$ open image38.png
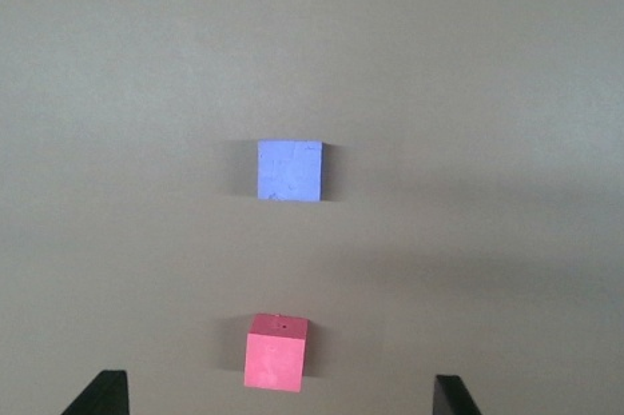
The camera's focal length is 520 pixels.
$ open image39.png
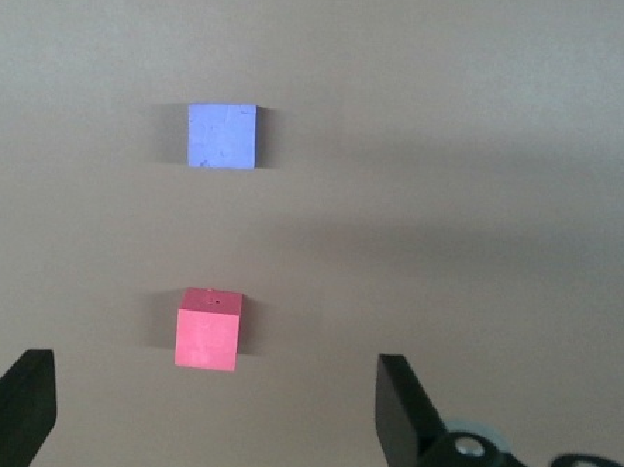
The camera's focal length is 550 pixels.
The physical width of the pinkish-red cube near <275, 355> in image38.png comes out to 6.1 cm.
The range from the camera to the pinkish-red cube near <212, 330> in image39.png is 53.2 cm.
